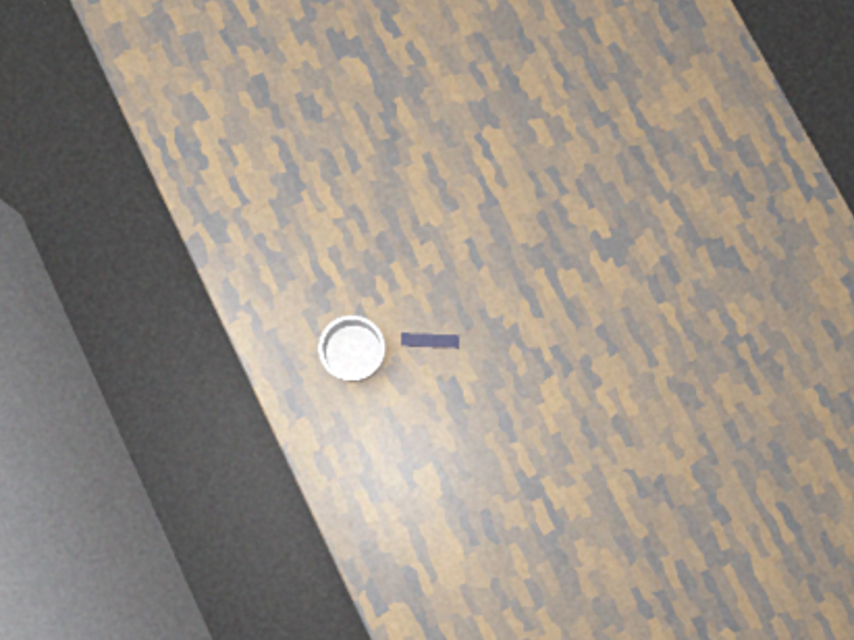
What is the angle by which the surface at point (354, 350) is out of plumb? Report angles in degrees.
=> 90°
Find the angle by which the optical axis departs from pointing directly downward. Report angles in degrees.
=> 13°
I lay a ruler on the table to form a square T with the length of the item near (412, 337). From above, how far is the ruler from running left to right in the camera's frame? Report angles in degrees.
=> 89°
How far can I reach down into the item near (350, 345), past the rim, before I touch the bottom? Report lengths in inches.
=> 1 inch
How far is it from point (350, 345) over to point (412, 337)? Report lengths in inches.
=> 3 inches
